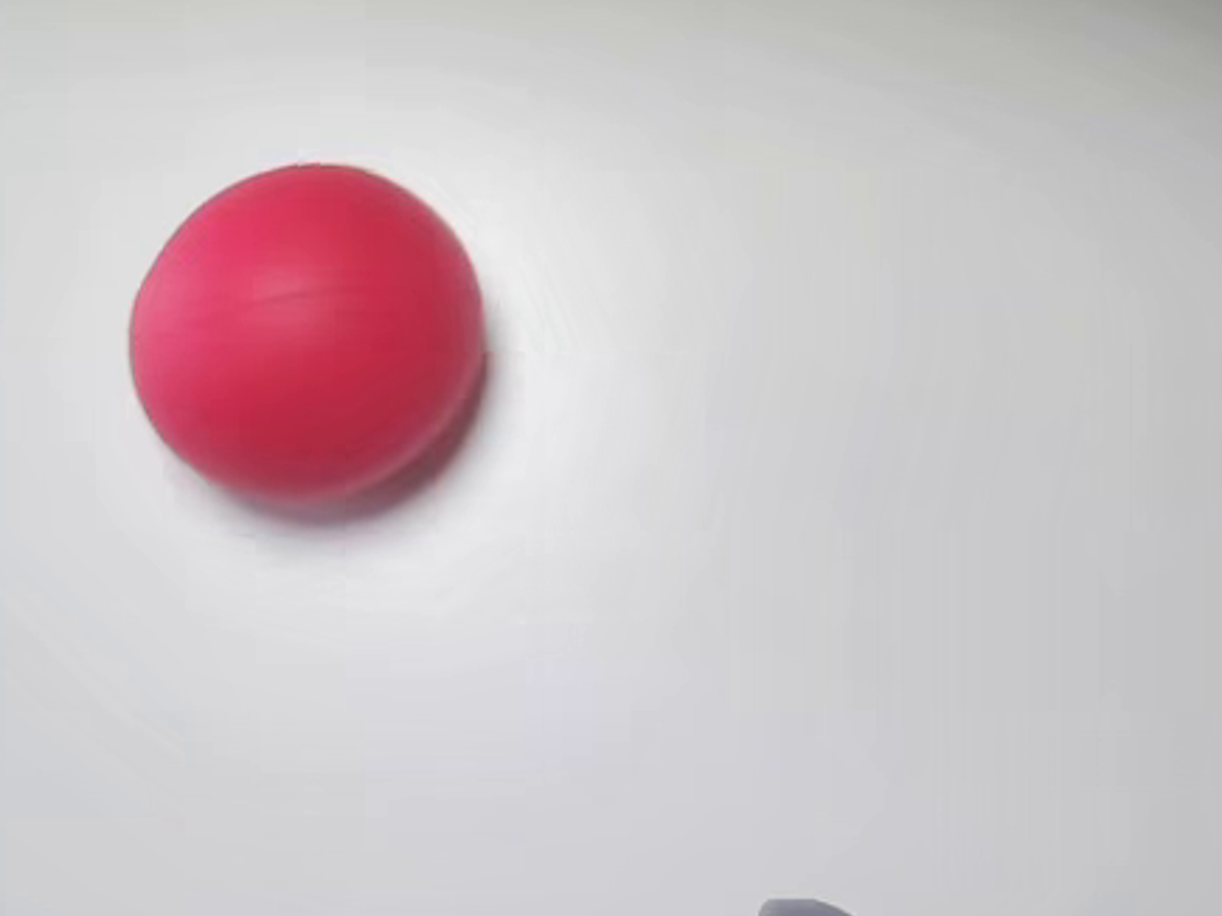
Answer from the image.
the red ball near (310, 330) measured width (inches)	2.3
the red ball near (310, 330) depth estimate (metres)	0.224
